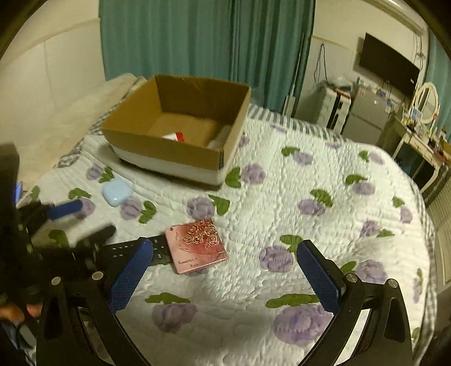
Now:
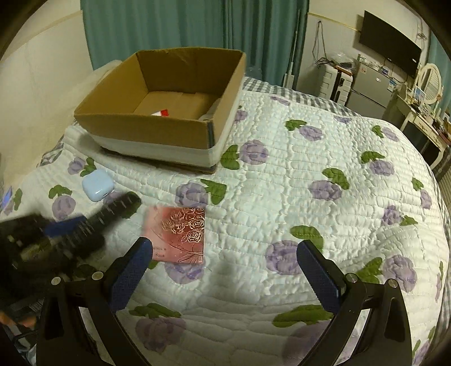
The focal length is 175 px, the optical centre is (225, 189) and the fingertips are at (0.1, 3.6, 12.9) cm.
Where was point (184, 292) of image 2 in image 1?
[192, 283]
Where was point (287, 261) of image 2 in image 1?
[277, 262]
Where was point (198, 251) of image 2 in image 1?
[205, 251]
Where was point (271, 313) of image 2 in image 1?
[263, 299]
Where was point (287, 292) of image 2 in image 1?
[276, 284]
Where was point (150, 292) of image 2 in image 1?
[162, 283]
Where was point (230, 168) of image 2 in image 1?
[233, 187]
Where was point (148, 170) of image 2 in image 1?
[163, 183]
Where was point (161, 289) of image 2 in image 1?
[172, 281]
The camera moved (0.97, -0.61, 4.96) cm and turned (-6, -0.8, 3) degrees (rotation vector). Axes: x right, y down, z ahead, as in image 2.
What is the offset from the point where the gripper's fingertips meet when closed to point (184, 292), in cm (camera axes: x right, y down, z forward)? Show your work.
In image 1: (192, 283)
Lens distortion: too large to triangulate
Depth by eye ≈ 14.6 cm
Right of the camera ≈ -4.0 cm
Down from the camera ≈ 10.2 cm
From the fingertips = (right, down, depth) − fingertips = (-4.0, 10.2, 14.6) − (0.1, 3.6, 12.9) = (-4.1, 6.6, 1.7) cm
Would the fingertips close on that exact spot? no
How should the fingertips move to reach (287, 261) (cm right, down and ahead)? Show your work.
In image 1: (277, 262)
Lens distortion: large, but it has little effect on this depth
Corrected for the turn = (277, 262) rotated by (6, 0.8, -3) degrees = (281, 239)
Parallax in y = 239 − 261 = -22 px
Pixels from centre = 239 − 189 = 50 px
Depth = (focal length × move down − pixels from centre × move ahead) ÷ parallax = (175 × (-0.61) − 50 × 4.96) ÷ (-22) = (-106.75 − 248) ÷ (-22) = -354.75 ÷ (-22) = 16.1 cm
Right of the camera ≈ 6.5 cm
Down from the camera ≈ 7.5 cm
From the fingertips = (right, down, depth) − fingertips = (6.5, 7.5, 16.1) − (0.1, 3.6, 12.9) = (6.4, 3.9, 3.2) cm
Would the fingertips close on that exact spot? no
